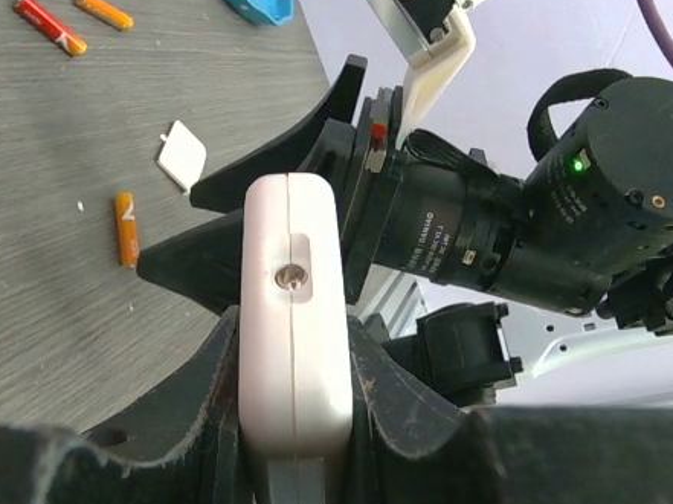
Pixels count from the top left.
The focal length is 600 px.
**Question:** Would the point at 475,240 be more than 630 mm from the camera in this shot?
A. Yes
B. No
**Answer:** B. No

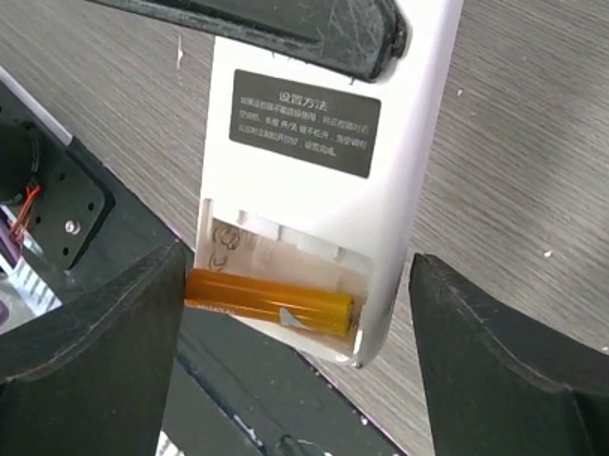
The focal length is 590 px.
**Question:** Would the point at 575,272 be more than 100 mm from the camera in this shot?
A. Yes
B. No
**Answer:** A. Yes

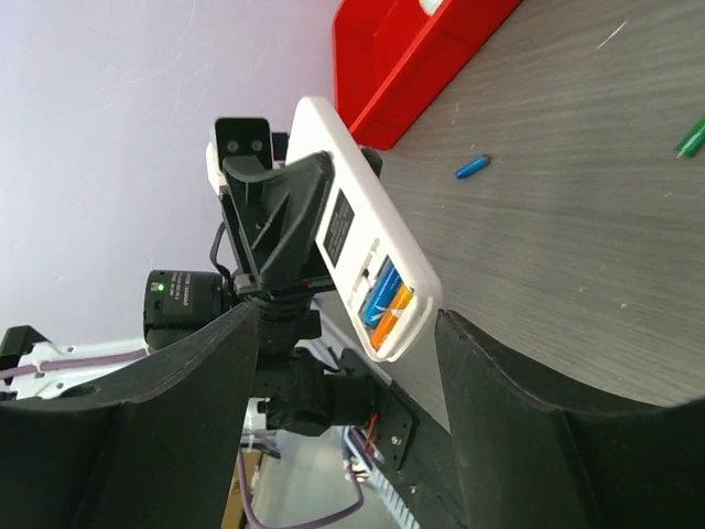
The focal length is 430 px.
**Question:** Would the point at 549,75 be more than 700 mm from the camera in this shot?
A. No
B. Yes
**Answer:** A. No

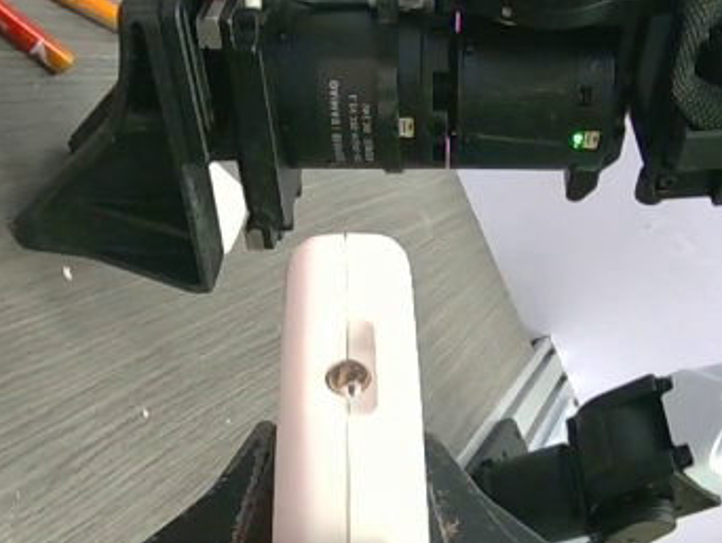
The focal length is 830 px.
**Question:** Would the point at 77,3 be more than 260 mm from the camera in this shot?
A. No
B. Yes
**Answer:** B. Yes

